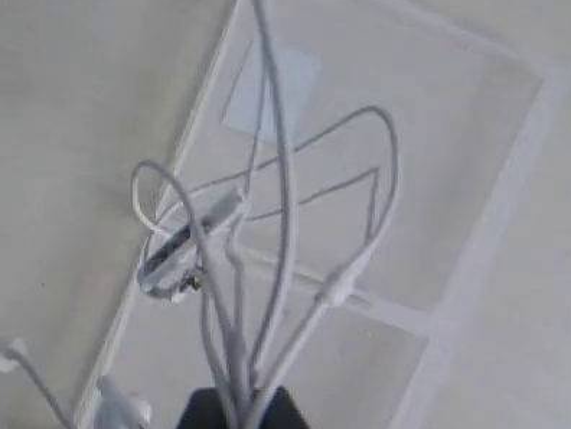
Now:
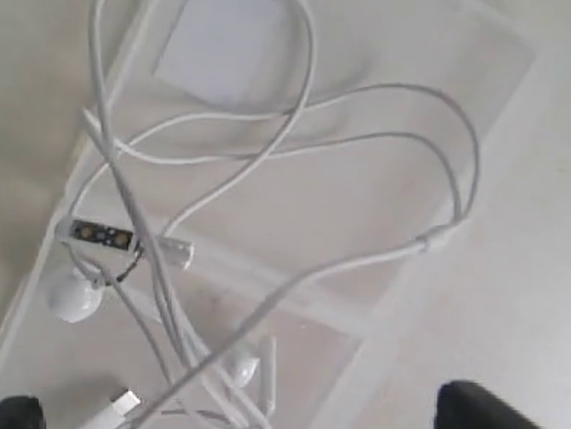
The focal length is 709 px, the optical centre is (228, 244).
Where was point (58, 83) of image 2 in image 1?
[144, 136]
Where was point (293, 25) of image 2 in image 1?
[329, 73]
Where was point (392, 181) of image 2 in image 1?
[431, 197]
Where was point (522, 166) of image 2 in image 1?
[546, 176]
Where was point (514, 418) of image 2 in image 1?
on the gripper
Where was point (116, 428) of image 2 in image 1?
out of view
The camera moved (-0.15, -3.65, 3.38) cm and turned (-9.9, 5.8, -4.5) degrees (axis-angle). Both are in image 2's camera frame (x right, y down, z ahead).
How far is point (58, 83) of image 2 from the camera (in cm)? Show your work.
In image 1: (144, 136)
Lens distortion: small
Corrected for the turn = (144, 136) rotated by (9.9, -5.8, 4.5) degrees = (79, -7)
Parallax in y = -7 - 83 = -90 px
Pixels from centre = -7 - 244 = -251 px
Depth = (focal length · move down - pixels from centre · move ahead) / parallax = (709 · (-3.65) - (-251) · 3.38) / (-90) = (-2587.85 - (-848.38)) / (-90) = -1739.47 / (-90) = 19.3 cm
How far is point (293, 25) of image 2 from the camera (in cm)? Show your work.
In image 1: (329, 73)
Lens distortion: small
Corrected for the turn = (329, 73) rotated by (9.9, -5.8, 4.5) degrees = (279, -55)
Parallax in y = -55 - 25 = -80 px
Pixels from centre = -55 - 244 = -299 px
Depth = (focal length · move down - pixels from centre · move ahead) / parallax = (709 · (-3.65) - (-299) · 3.38) / (-80) = (-2587.85 - (-1010.62)) / (-80) = -1577.23 / (-80) = 19.7 cm
